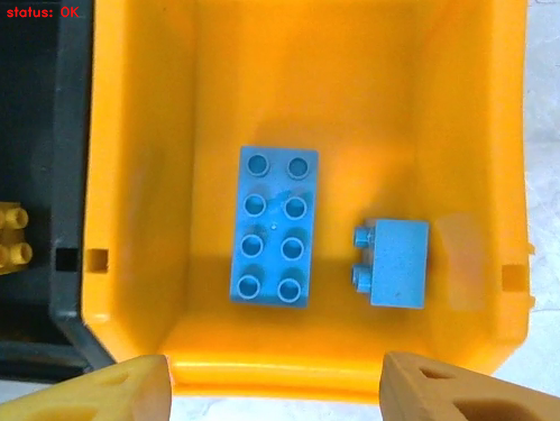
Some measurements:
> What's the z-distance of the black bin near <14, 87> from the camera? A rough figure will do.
21 cm
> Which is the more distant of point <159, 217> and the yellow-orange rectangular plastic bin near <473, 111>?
point <159, 217>
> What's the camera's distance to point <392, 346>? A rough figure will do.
16 cm
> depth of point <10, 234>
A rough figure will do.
19 cm
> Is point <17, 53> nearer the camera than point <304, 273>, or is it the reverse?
point <304, 273>
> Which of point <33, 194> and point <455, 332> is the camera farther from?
point <33, 194>
